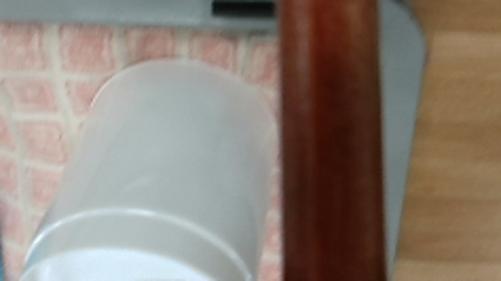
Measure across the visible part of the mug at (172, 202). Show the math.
Real size ≈ 6.4 cm
Endpoints: (60, 182), (266, 219)
Apparent size = sqrt((266 - 60)^2 + (219 - 182)^2) = 209 px
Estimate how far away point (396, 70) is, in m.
0.206
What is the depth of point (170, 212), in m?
0.171
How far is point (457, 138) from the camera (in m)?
0.362
